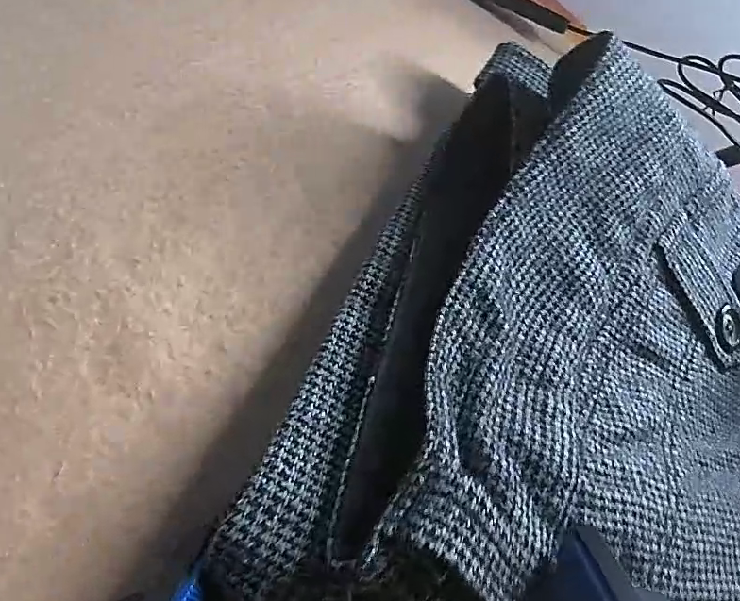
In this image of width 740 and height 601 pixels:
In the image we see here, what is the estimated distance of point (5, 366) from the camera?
0.104 m

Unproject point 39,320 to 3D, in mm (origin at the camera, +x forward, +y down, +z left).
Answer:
(113, 2, 72)

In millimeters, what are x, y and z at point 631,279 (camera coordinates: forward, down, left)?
(152, -8, -73)

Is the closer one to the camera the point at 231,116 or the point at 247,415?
the point at 247,415

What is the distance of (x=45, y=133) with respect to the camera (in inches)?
5.24

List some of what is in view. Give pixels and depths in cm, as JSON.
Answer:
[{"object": "grey houndstooth pants", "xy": [558, 361], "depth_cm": 12.8}]

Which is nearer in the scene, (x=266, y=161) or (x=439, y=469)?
(x=439, y=469)

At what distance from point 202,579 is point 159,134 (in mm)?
116

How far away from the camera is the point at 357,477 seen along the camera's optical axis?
10.6cm

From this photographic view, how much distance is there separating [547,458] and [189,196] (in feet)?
0.355

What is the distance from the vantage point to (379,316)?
133mm

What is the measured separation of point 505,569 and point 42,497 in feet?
0.298

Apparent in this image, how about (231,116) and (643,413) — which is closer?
(643,413)

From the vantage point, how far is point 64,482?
0.100 metres

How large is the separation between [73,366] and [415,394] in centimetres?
7.4

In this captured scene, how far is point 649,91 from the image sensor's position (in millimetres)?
181

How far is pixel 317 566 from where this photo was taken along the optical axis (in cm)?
9.6

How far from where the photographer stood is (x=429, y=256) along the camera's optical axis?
14.3 cm
